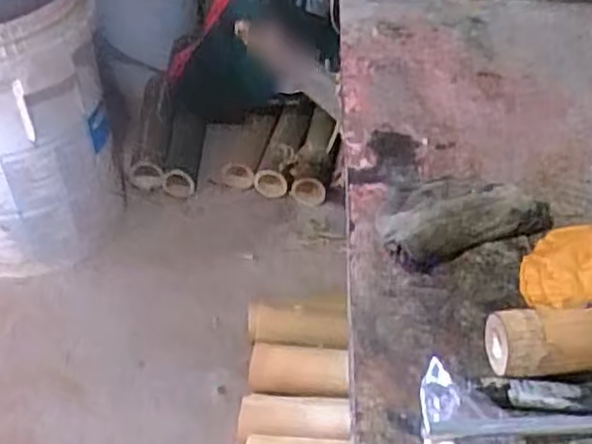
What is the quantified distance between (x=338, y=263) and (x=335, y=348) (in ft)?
1.07

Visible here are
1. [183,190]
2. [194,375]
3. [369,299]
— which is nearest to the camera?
[369,299]

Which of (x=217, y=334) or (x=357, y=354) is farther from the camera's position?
(x=217, y=334)

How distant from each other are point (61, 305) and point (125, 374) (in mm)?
221

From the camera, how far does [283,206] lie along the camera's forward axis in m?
1.59

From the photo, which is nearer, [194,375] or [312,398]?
[312,398]

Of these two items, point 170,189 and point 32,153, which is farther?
point 170,189

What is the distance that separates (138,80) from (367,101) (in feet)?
3.71

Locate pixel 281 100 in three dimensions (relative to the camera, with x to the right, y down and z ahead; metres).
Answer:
(-0.028, -0.264, 1.629)

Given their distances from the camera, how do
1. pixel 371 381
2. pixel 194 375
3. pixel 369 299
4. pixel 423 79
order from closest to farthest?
1. pixel 371 381
2. pixel 369 299
3. pixel 423 79
4. pixel 194 375

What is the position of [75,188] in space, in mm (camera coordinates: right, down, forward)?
(-393, -57, 1340)

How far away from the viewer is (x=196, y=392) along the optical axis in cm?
119.6

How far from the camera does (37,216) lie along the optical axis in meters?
1.31

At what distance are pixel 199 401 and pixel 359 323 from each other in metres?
0.67

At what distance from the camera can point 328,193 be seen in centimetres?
154.7

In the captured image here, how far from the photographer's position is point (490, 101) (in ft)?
2.94

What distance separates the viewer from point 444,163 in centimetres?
75.2

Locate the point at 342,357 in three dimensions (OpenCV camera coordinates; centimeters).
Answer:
(7.0, 20.4, 107.4)

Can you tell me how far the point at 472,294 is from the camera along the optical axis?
0.62 metres

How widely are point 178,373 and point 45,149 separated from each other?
0.43m

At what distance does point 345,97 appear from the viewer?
88.1cm

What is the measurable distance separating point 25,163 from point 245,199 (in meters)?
0.51

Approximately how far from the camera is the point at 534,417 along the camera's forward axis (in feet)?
1.64
